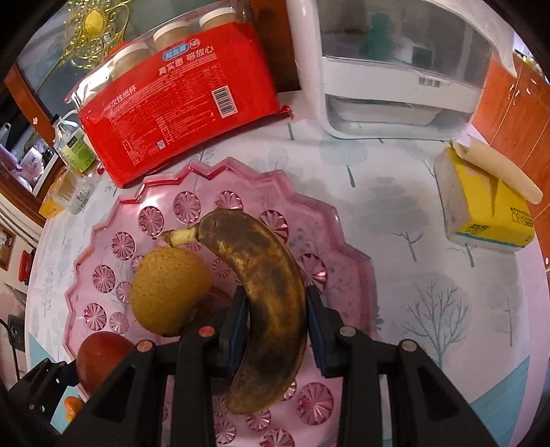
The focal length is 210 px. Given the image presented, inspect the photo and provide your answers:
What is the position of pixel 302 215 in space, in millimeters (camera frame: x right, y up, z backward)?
(17, 14, -134)

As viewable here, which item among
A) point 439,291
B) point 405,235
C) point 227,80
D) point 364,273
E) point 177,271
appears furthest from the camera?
point 227,80

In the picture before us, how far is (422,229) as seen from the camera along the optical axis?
175 millimetres

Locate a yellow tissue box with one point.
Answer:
(484, 210)

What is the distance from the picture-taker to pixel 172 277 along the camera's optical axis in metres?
0.12

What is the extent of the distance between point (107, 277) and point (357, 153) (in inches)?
12.51

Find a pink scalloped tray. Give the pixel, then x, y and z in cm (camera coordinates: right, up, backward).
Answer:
(340,242), at (3.7, -0.3, -11.7)

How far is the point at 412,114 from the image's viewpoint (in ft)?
0.64

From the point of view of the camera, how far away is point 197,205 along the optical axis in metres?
0.18

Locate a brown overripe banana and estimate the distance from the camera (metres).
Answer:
(268, 302), 0.100 metres

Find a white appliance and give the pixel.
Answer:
(395, 69)

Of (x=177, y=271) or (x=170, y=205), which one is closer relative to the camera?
(x=177, y=271)

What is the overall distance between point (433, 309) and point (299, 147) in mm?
235

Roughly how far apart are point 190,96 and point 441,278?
0.35m

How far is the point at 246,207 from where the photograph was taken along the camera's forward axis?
0.530ft

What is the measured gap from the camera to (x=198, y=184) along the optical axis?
16.7 centimetres

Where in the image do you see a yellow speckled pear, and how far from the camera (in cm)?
(170, 288), 12.0 cm

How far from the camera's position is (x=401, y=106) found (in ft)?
0.61

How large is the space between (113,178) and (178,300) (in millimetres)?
271

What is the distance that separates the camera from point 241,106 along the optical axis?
0.24 meters

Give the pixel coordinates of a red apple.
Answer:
[101, 357]

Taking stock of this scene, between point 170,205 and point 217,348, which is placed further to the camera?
point 170,205

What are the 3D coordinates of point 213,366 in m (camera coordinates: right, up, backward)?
(-0.023, -0.048, -0.065)
